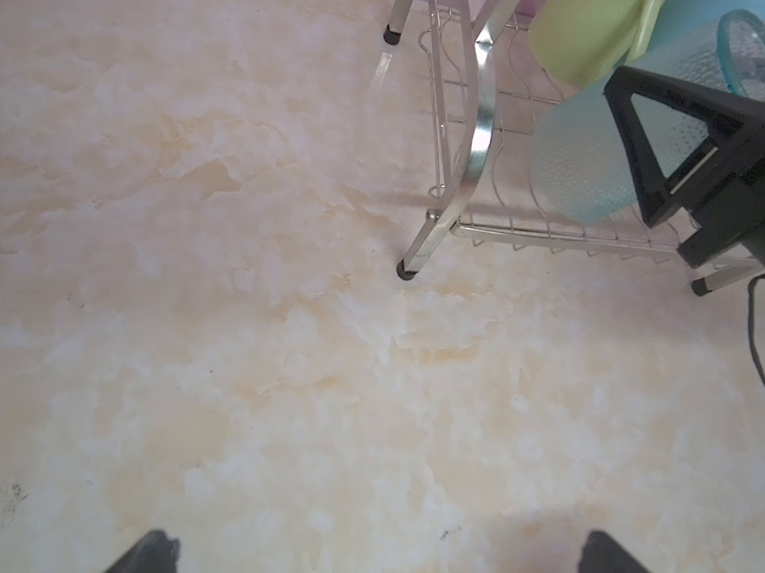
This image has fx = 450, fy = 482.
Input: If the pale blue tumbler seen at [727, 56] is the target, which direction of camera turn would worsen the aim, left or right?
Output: left
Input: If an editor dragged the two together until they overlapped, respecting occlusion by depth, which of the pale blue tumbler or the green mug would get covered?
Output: the green mug
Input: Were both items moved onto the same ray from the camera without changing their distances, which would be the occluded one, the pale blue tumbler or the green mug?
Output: the green mug
